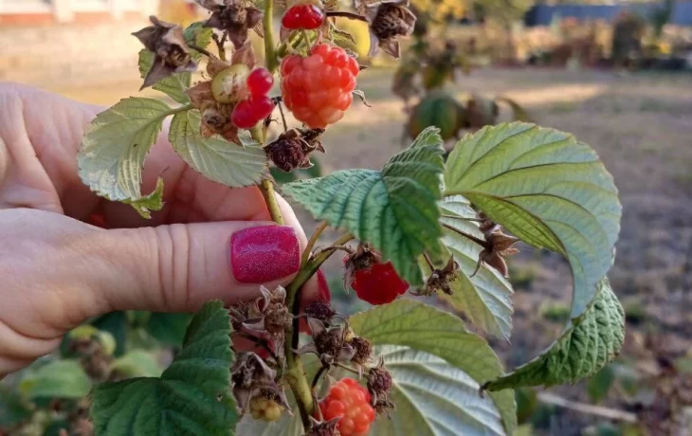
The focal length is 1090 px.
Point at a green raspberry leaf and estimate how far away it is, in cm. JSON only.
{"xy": [543, 194], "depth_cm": 28.3}
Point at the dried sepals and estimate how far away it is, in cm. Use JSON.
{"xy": [165, 50], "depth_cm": 26.8}
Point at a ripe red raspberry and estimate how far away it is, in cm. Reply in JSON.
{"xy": [318, 84], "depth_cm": 27.4}
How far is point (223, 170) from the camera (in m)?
0.31
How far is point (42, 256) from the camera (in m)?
0.33
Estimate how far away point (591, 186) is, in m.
0.27
